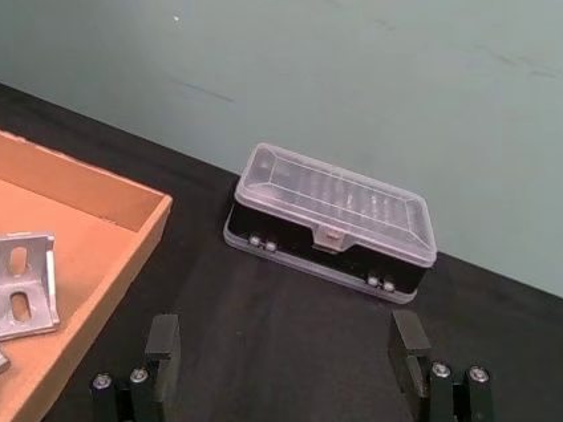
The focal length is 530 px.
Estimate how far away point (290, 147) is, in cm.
76.3
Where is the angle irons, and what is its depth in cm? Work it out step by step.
Pixel: (21, 283)
Edge pixels: (17, 234), (24, 336)
Span in pixels = √((24 - 17)² + (336 - 234)²) = 102 px
Real span ≈ 5.5 cm
Depth = focal length × real span / span in pixels = 530 × 5.5 / 102 = 28.6 cm
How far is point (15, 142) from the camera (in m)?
0.373
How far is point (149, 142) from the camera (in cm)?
49.4
